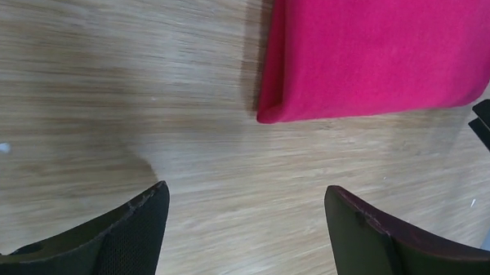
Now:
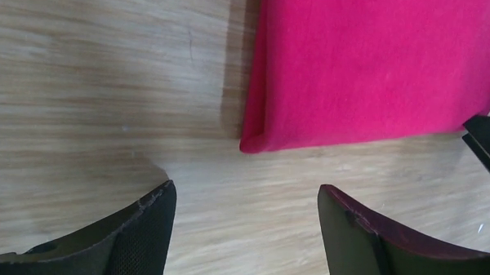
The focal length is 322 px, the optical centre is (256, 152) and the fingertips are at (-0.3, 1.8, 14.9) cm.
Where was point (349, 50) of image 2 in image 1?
[359, 24]
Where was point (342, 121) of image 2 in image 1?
[352, 93]
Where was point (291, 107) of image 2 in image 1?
[308, 78]
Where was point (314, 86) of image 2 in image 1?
[328, 58]
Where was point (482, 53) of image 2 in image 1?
[480, 30]
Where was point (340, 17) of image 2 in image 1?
out of view
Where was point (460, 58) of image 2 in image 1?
[460, 34]
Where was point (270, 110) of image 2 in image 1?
[288, 80]
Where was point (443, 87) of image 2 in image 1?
[444, 62]
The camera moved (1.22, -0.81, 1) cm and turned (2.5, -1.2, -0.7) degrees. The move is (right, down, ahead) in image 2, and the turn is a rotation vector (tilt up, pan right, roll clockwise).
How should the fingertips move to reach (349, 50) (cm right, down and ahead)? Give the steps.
Match in image 1: (359, 24)
Lens distortion: small, but the parallax is too slight for a reliable depth
Estimated depth ≈ 15.3 cm
Right of the camera = (x - centre x) * depth / focal length = (349 - 256) * 15.3 / 322 = 4.4 cm
Down from the camera = (y - centre y) * depth / focal length = (50 - 152) * 15.3 / 322 = -4.8 cm
Offset = (right, down, depth) - fingertips = (4.4, -4.8, 15.3) - (-0.3, 1.8, 14.9) = (4.7, -6.6, 0.4) cm
If I closed now, would that point be between the fingertips? no
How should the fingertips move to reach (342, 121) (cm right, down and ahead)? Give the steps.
Match in image 1: (352, 93)
Lens distortion: small
Without the rotation = (352, 93) rotated by (-2.5, 1.2, 0.7) degrees = (359, 108)
Parallax in x = 359 - 342 = 17 px
Pixels from centre = 359 - 256 = 103 px
Depth = (focal length * move right - pixels from centre * move ahead) / parallax = (322 * 1.22 - 103 * 1) / 17 = (392.84 - 103) / 17 = 289.84 / 17 = 17.0 cm
Right of the camera = (x - centre x) * depth / focal length = (342 - 256) * 17.0 / 322 = 4.5 cm
Down from the camera = (y - centre y) * depth / focal length = (121 - 152) * 17.0 / 322 = -1.6 cm
Offset = (right, down, depth) - fingertips = (4.5, -1.6, 17.0) - (-0.3, 1.8, 14.9) = (4.8, -3.4, 2.1) cm
If I closed now, would that point be between the fingertips? no
